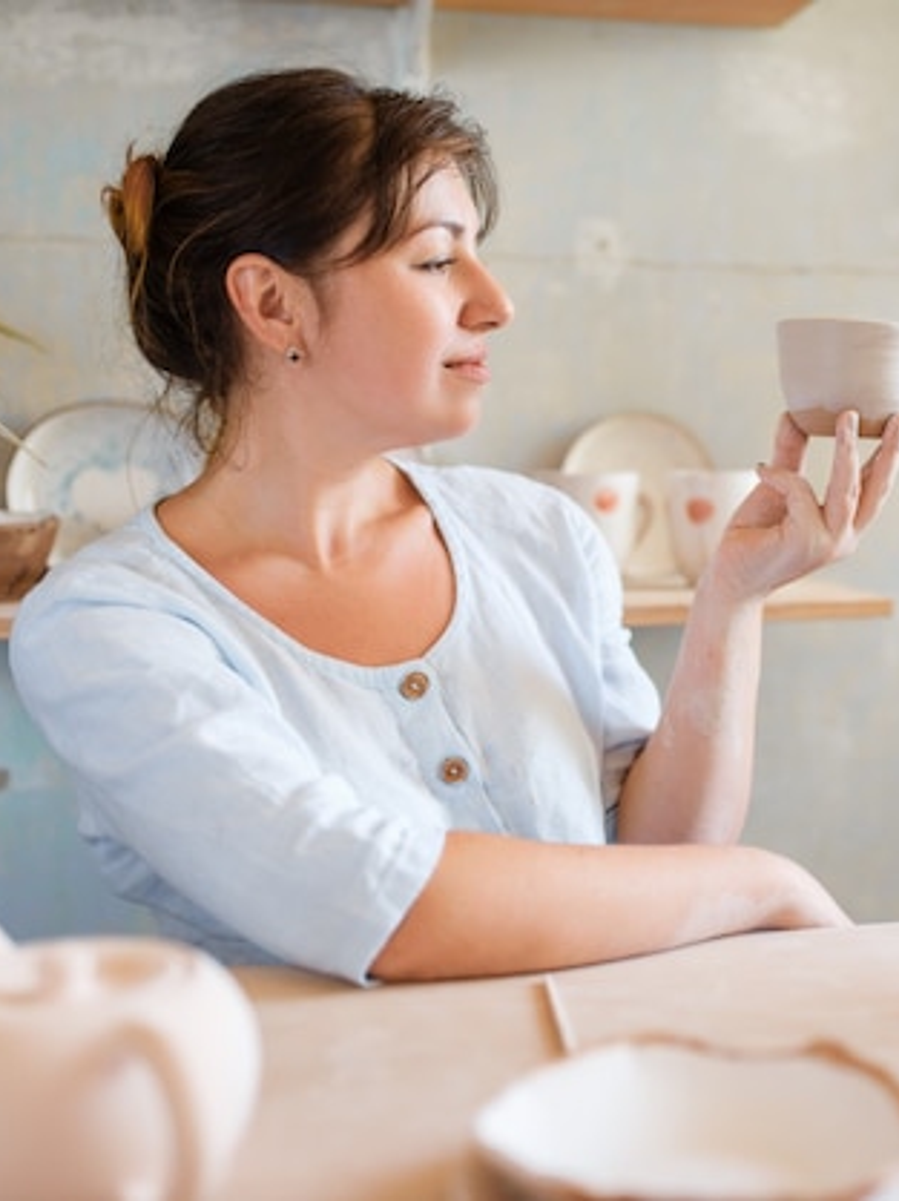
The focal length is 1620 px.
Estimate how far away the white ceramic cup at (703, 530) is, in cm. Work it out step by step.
Endpoints: (755, 469), (686, 580)
Real size ~ 17.3 cm
Size in pixels = sqrt((755 - 686)**2 + (580 - 469)**2) = 131 px
Distance = focal length * real size / size in pixels = 1620 * 17.3 / 131 = 213.9 cm
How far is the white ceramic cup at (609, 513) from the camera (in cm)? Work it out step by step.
Endpoints: (539, 471), (625, 565)
Real size ~ 16.9 cm
Size in pixels = sqrt((625 - 539)**2 + (565 - 471)**2) = 127 px
Distance = focal length * real size / size in pixels = 1620 * 16.9 / 127 = 215.6 cm
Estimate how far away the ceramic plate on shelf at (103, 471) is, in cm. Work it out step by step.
Endpoints: (12, 512), (170, 415)
Real size ~ 24.5 cm
Size in pixels = sqrt((170 - 12)**2 + (512 - 415)**2) = 185 px
Distance = focal length * real size / size in pixels = 1620 * 24.5 / 185 = 214.5 cm
